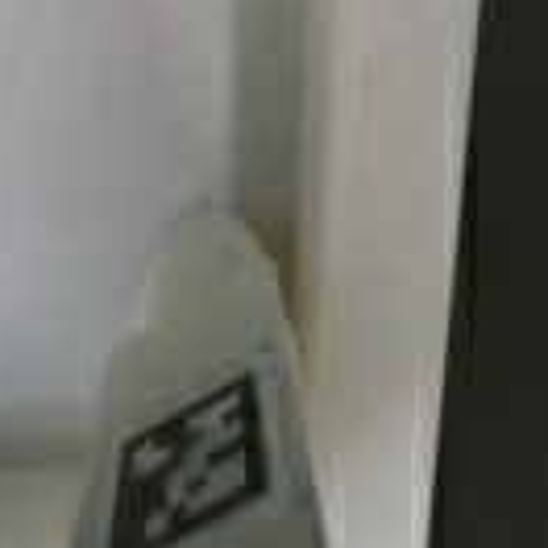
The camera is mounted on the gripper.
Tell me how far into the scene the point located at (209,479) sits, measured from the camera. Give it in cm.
8.6 centimetres

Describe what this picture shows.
A blurry close-up shows a pale, round-tipped gripper finger with a black-and-white square marker, next to a whitish raised edge with a dark area beyond it.

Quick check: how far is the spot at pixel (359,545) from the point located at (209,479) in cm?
5.8 centimetres

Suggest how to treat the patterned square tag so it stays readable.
Keep it clean, flat and uncovered.

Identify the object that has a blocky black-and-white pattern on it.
It looks like a gripper finger with a square fiducial marker stuck on it.

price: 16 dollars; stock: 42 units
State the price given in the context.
16 dollars

